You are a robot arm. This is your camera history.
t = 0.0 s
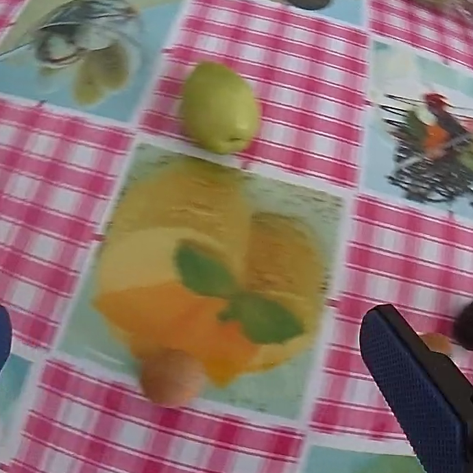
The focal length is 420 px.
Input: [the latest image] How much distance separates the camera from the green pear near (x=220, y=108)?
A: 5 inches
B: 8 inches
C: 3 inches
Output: B
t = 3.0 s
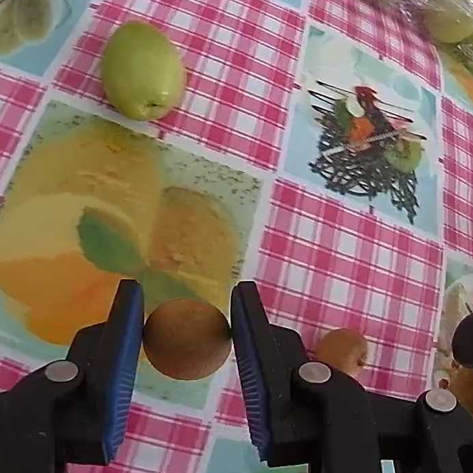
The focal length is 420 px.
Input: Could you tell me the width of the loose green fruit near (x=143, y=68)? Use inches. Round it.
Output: 2 inches
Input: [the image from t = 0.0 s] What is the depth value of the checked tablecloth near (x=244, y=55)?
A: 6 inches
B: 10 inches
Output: B
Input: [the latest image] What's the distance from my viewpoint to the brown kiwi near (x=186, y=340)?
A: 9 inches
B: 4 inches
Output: B
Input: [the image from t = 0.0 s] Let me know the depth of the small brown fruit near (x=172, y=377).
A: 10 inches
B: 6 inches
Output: B
